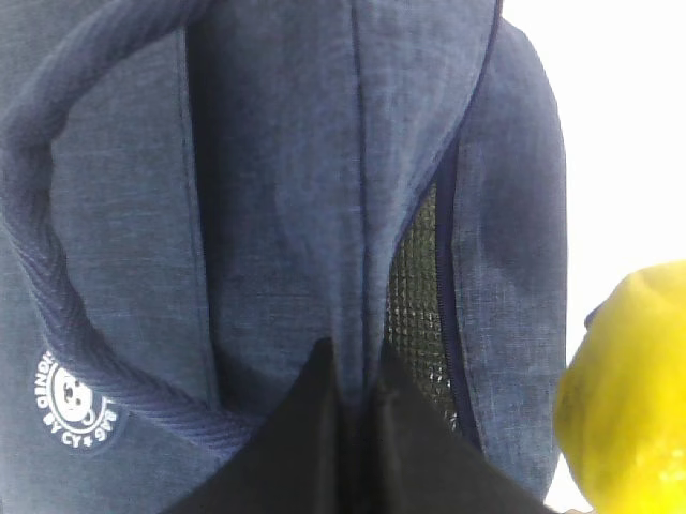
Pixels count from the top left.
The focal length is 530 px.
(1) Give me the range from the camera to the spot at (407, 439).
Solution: approx. 7.8 cm
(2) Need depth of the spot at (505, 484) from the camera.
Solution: approx. 6.7 cm
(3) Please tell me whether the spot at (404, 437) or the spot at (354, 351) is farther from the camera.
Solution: the spot at (354, 351)
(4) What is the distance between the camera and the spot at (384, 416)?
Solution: approx. 8.4 cm
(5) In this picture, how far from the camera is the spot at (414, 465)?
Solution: approx. 7.1 cm
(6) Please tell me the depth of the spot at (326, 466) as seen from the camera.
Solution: approx. 7.3 cm
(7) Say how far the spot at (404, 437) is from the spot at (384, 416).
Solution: approx. 0.6 cm
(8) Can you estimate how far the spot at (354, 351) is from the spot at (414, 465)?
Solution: approx. 3.6 cm
